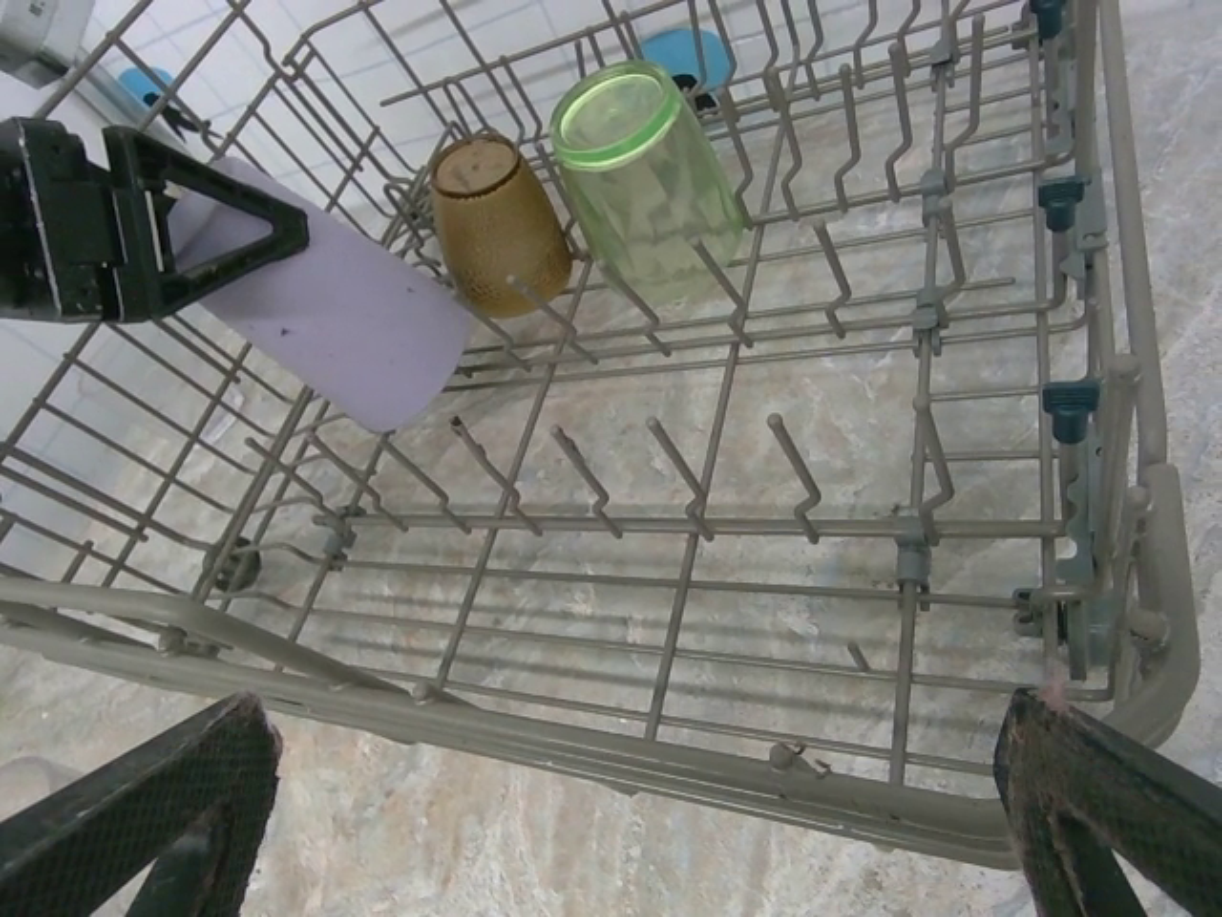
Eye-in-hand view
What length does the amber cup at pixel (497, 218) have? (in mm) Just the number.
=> 98
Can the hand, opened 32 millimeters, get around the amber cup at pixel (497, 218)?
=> No
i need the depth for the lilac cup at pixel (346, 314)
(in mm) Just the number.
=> 339
